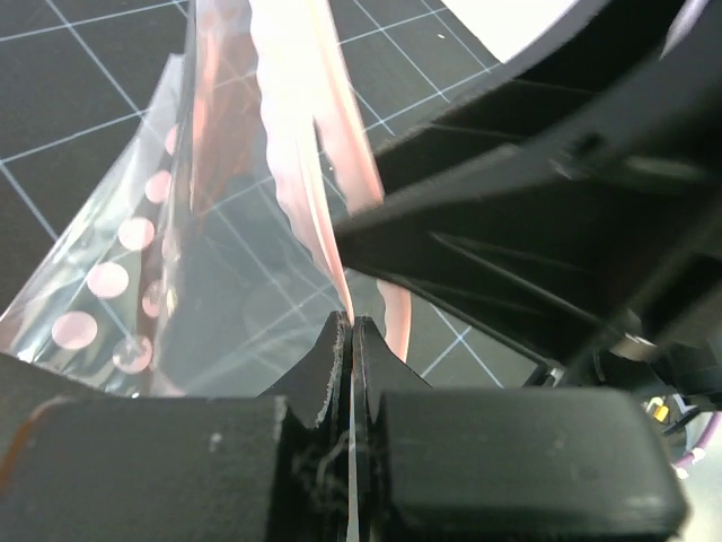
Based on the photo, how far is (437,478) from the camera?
0.105 ft

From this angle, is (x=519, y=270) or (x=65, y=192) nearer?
(x=519, y=270)

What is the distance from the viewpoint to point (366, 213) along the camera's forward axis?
12.8 cm

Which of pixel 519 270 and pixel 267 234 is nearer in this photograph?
pixel 519 270

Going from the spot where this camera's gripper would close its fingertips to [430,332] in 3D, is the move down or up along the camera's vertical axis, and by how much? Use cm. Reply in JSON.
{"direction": "down", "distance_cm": 3.3}

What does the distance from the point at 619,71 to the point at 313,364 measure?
109mm

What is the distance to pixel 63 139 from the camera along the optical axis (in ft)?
1.128

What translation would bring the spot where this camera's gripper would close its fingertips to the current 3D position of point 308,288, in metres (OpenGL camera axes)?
(-0.043, 0.005, -0.239)

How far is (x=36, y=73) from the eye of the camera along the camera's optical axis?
359 mm

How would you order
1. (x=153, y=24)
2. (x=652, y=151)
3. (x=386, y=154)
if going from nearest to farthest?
(x=652, y=151), (x=386, y=154), (x=153, y=24)

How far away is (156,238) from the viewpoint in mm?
362

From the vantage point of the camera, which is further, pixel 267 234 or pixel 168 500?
pixel 267 234

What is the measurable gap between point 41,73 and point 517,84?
1.323 feet

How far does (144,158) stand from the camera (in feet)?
1.184

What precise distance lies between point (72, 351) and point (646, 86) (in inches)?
14.42

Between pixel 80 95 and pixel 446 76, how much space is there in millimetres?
394

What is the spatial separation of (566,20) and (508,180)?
55mm

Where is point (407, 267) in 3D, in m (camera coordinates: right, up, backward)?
(0.013, 0.002, -0.131)

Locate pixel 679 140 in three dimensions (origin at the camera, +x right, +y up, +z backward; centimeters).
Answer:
(5.5, 2.3, -7.6)

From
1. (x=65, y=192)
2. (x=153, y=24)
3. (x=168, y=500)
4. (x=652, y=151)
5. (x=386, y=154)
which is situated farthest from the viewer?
(x=153, y=24)

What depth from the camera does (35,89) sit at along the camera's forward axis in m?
0.353

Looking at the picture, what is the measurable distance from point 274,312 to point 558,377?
0.269m

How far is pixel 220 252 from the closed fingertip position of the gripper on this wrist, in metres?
0.254

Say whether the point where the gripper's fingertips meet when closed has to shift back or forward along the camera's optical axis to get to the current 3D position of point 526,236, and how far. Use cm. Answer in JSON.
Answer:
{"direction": "back", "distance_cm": 4.0}

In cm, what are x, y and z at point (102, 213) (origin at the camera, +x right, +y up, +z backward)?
(-20.0, 4.6, -33.8)

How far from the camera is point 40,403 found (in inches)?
10.67

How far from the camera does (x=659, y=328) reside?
0.109 m
